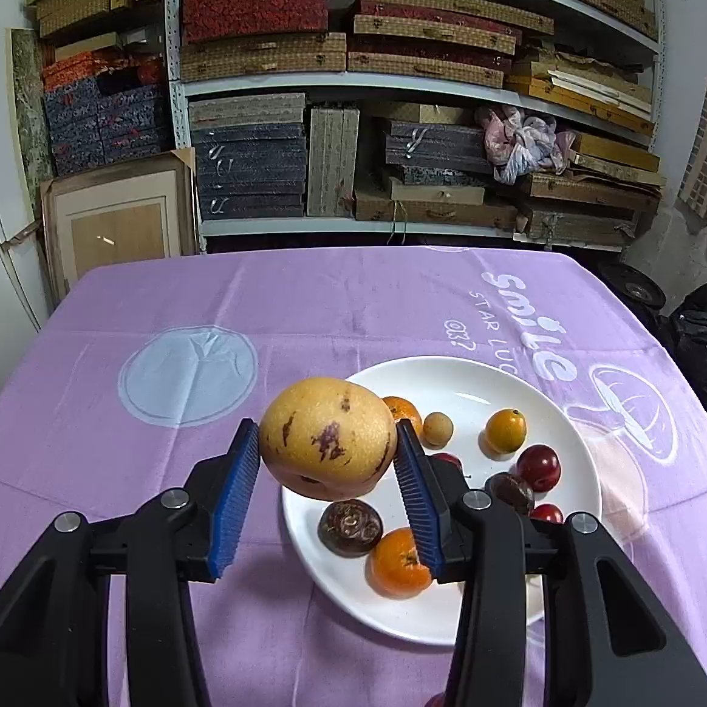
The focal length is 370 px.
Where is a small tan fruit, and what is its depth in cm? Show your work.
Location: (327, 433)
Edge pixels: (267, 408), (386, 468)
Size in the image = sqrt((386 - 267)^2 + (468 - 408)^2) = 133 px
True size: about 3.9 cm
Distance from the camera = focal length * true size / size in the image = 370 * 3.9 / 133 = 10.8 cm
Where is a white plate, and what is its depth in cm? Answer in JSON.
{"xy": [465, 390], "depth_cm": 33.9}
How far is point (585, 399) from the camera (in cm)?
34.8
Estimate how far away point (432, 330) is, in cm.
44.5
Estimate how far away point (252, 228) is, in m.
1.292
